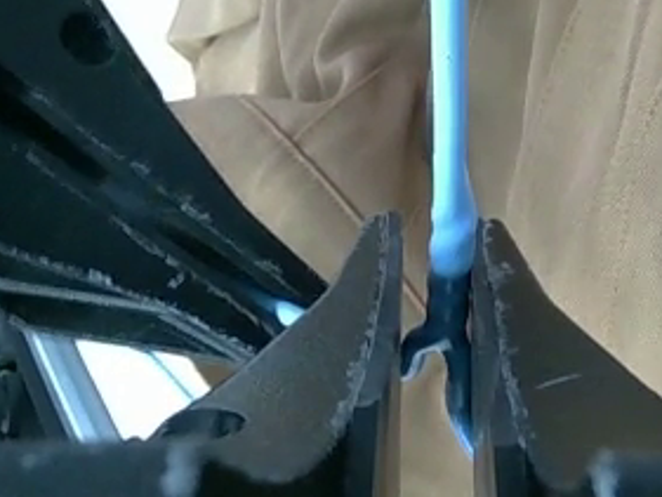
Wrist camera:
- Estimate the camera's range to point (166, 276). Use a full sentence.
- The range from the camera to point (166, 276) is 17.1cm.
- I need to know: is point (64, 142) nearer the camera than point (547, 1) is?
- yes
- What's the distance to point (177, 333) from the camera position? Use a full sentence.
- The range from the camera to point (177, 333) is 18.3cm.
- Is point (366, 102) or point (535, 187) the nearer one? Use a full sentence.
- Of point (535, 187) and point (366, 102), the one nearer the lens is point (535, 187).
